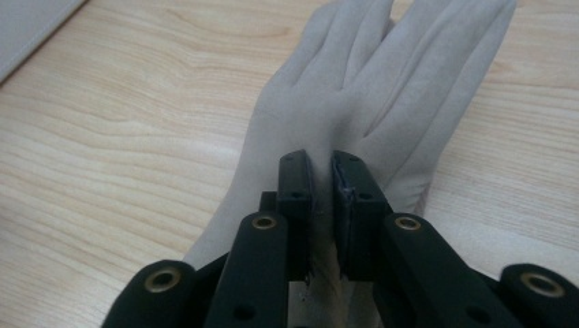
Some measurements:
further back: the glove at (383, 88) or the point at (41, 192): point at (41, 192)
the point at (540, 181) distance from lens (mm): 132
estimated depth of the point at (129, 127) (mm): 170
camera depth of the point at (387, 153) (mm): 103
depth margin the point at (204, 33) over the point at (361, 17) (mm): 62
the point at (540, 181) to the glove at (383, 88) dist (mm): 88
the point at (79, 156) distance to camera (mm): 164
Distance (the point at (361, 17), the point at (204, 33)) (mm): 113
